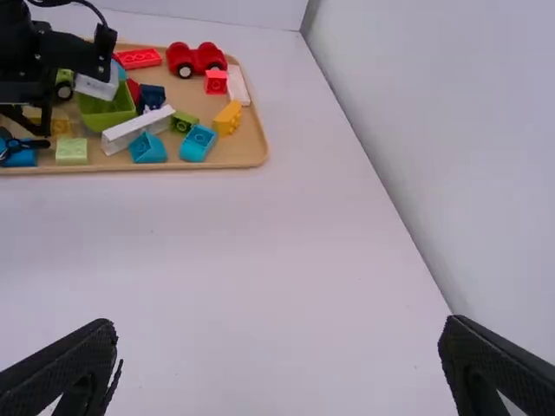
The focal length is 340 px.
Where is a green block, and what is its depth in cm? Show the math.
Location: (184, 121)
Edges: (170, 119), (192, 126)
Span in the image = √((192 - 170)² + (126 - 119)²) = 23 px
Real span ≈ 3.0 cm
Depth = focal length · real span / span in the image = 340 · 3.0 / 23 = 44.3 cm
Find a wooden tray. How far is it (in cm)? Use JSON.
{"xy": [244, 149], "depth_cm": 49.9}
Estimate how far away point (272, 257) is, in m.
0.410
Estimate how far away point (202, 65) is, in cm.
54.9
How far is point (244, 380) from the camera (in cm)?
32.5
